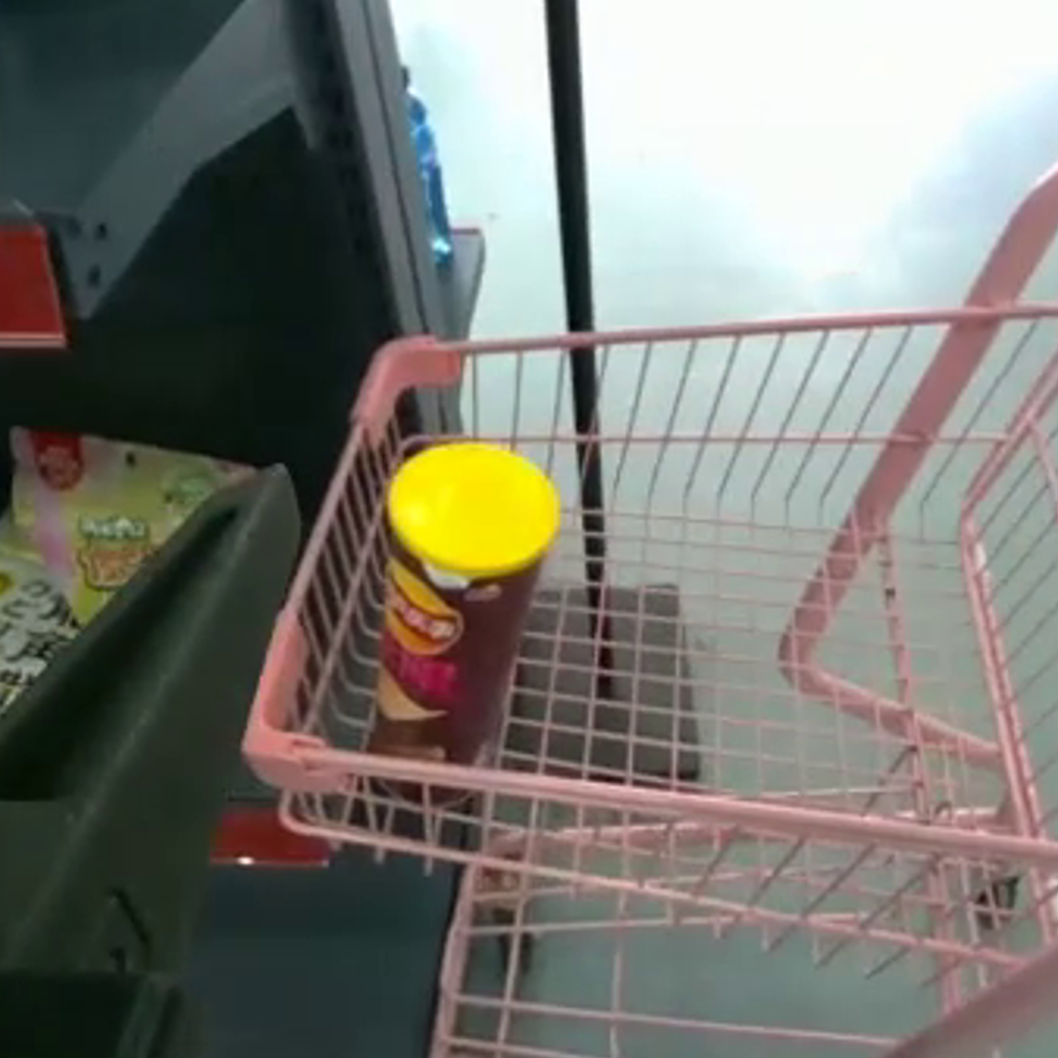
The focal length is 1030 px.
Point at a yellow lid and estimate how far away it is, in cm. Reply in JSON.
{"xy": [474, 505], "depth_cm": 41.2}
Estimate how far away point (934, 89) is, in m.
2.469
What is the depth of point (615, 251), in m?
2.056
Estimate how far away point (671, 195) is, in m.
2.200
